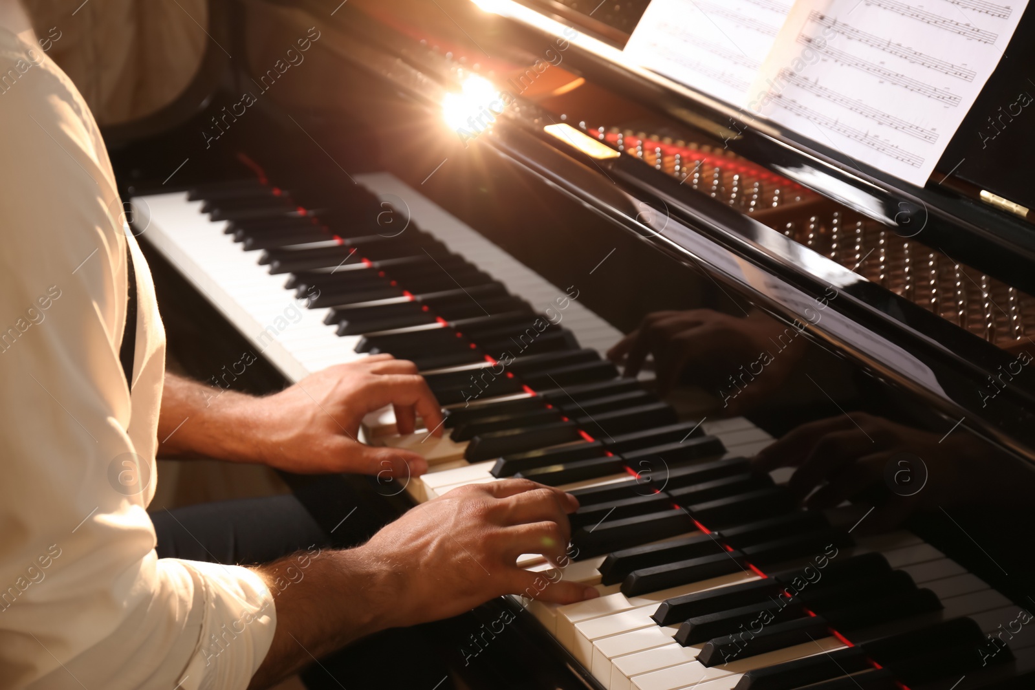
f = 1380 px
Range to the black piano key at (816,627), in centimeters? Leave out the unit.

74.5

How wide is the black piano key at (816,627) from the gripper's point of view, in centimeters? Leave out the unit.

1.1

